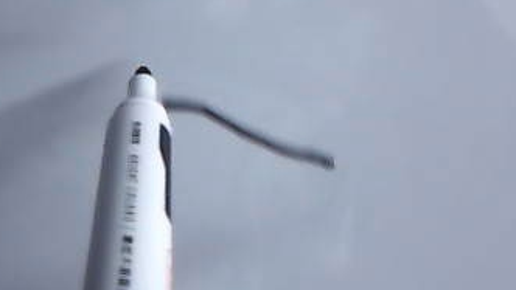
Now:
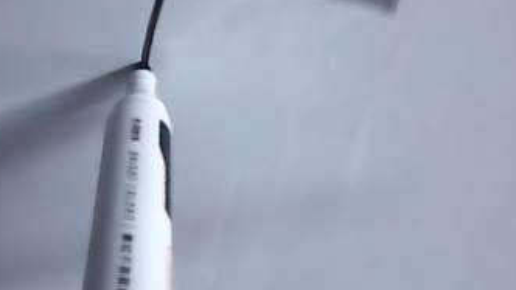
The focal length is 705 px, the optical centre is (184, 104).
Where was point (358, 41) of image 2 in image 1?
[312, 190]
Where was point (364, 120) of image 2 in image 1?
[320, 250]
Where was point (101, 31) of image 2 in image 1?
hidden
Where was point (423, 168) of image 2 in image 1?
[369, 288]
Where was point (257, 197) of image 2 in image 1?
out of view
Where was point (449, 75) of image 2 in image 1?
[383, 216]
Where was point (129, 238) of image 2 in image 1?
moved
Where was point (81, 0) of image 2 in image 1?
[99, 157]
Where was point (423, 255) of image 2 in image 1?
out of view
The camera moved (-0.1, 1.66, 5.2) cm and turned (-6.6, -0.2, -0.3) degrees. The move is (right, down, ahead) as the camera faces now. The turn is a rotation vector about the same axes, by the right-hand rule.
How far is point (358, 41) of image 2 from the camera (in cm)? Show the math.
In image 1: (312, 190)
Lens distortion: small
Without the rotation = (312, 190) rotated by (6.6, 0.2, 0.3) degrees = (313, 109)
Parallax in y = 109 − 41 = 68 px
Pixels from centre = 109 − 104 = 5 px
Depth = (focal length × move down − pixels from centre × move ahead) ÷ parallax = (705 × 1.66 − 5 × 5.2) ÷ 68 = (1170.3 − 26) ÷ 68 = 1144.3 ÷ 68 = 16.8 cm
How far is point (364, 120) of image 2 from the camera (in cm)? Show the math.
In image 1: (320, 250)
Lens distortion: small
Without the rotation = (320, 250) rotated by (6.6, 0.2, 0.3) degrees = (320, 168)
Parallax in y = 168 − 120 = 48 px
Pixels from centre = 168 − 104 = 64 px
Depth = (focal length × move down − pixels from centre × move ahead) ÷ parallax = (705 × 1.66 − 64 × 5.2) ÷ 48 = (1170.3 − 332.8) ÷ 48 = 837.5 ÷ 48 = 17.4 cm
